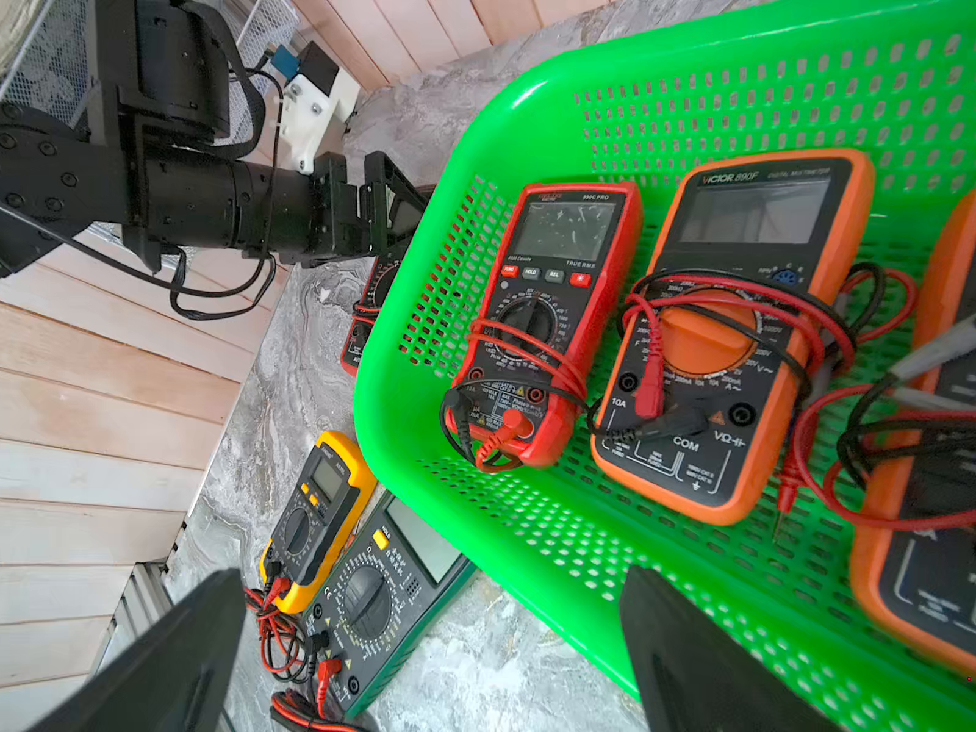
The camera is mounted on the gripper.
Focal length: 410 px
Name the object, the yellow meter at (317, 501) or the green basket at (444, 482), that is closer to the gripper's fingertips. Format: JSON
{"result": "green basket"}

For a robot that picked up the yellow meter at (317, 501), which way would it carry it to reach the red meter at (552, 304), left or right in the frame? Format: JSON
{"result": "right"}

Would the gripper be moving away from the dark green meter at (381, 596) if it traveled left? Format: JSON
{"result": false}

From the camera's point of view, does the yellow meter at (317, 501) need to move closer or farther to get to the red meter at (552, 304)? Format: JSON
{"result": "closer"}

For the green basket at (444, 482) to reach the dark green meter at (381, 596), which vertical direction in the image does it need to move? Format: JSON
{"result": "down"}

